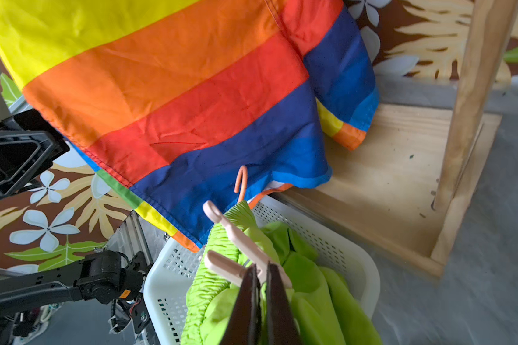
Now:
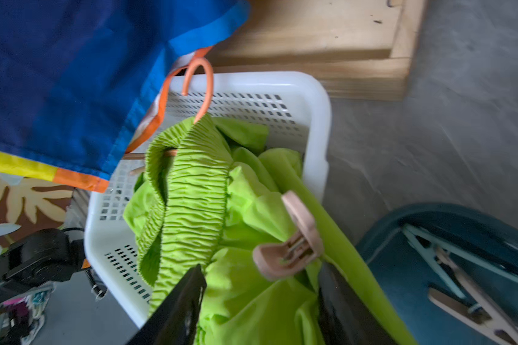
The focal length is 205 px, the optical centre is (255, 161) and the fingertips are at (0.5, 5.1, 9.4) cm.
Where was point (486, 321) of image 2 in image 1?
out of view
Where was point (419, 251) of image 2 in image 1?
out of view
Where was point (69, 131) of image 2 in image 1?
[194, 208]
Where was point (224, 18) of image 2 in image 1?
[315, 179]
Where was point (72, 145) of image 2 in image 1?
[191, 217]
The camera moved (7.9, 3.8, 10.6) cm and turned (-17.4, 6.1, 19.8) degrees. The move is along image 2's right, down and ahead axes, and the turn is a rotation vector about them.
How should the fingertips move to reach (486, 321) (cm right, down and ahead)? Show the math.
Same point in image 1: out of view, so can't triangulate
Estimated depth: about 14.9 cm
Right of the camera: about 16.9 cm
Down from the camera: about 10.9 cm
Offset = (right, down, depth) - fingertips = (16.9, 10.9, 14.9) - (0.5, 5.1, 9.4) = (16.4, 5.8, 5.5) cm
Between the fingers? no
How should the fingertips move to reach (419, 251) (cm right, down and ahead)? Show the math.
Same point in image 1: out of view, so can't triangulate
Estimated depth: about 18.1 cm
Right of the camera: about 14.5 cm
Down from the camera: about 7.4 cm
Offset = (right, down, depth) - fingertips = (14.5, 7.4, 18.1) - (0.5, 5.1, 9.4) = (14.0, 2.3, 8.7) cm
Between the fingers? no
